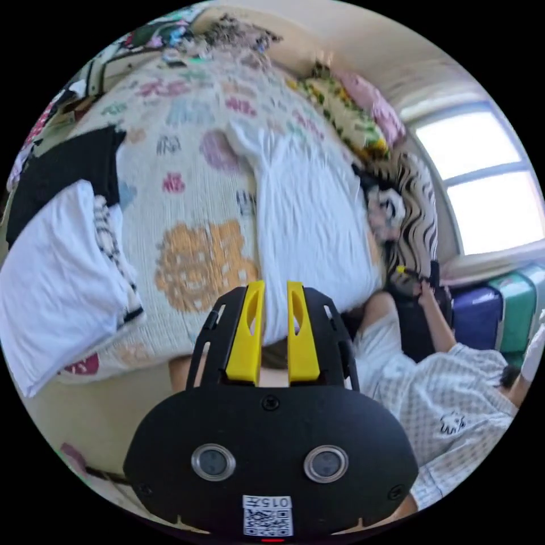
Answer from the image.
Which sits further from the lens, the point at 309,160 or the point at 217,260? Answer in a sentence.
Measured from the camera, the farther of the point at 217,260 and the point at 309,160 is the point at 309,160.

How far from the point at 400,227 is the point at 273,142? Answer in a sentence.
The distance from the point at 273,142 to the point at 400,227 is 1083 millimetres.

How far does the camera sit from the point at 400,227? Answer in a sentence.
The z-distance from the camera to the point at 400,227 is 974 millimetres.

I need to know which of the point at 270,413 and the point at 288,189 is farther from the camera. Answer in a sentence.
Comparing how far the point at 270,413 and the point at 288,189 are from the camera, the farther is the point at 288,189.

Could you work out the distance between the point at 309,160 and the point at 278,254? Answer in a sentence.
The point at 309,160 and the point at 278,254 are 536 millimetres apart.

